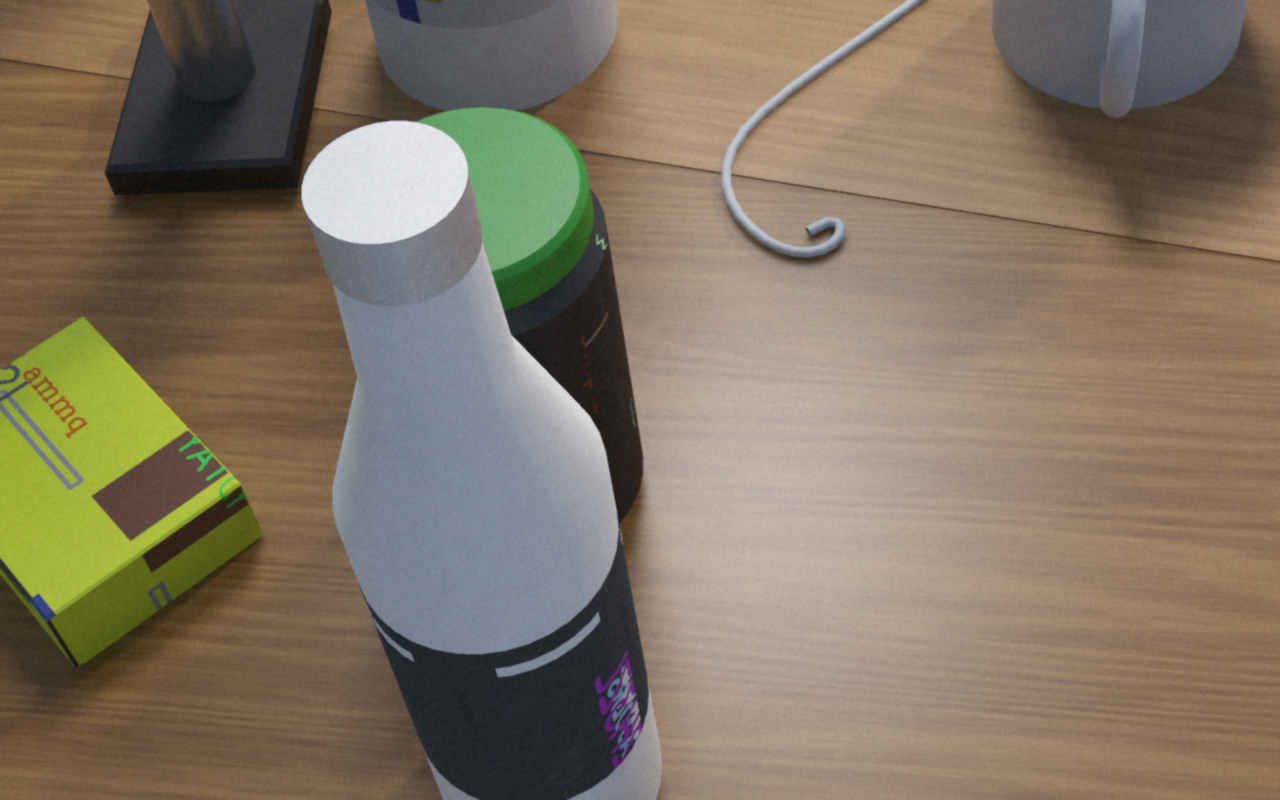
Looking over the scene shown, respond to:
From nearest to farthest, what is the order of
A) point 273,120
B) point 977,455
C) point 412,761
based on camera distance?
point 412,761, point 977,455, point 273,120

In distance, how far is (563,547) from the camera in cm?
40.9

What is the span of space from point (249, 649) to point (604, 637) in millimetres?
161

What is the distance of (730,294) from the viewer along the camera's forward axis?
0.630m

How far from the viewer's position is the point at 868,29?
0.693 metres

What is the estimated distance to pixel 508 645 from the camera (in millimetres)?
423

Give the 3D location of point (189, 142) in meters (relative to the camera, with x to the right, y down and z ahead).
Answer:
(-0.154, -0.088, 0.673)

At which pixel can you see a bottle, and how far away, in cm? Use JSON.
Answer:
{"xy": [474, 495], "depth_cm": 39.3}

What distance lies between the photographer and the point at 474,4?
0.650 meters

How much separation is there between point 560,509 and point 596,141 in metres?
0.293

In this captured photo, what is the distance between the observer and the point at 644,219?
0.653m

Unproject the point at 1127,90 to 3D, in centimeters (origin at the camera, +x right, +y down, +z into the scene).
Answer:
(15.1, -9.6, 60.7)

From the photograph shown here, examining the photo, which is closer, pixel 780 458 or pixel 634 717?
pixel 634 717

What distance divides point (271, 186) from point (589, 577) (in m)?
0.296

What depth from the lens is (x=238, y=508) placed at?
0.574 m

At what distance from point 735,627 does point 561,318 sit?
0.116 m

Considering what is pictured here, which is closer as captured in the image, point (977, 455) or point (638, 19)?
point (977, 455)

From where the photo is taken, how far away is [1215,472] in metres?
0.571
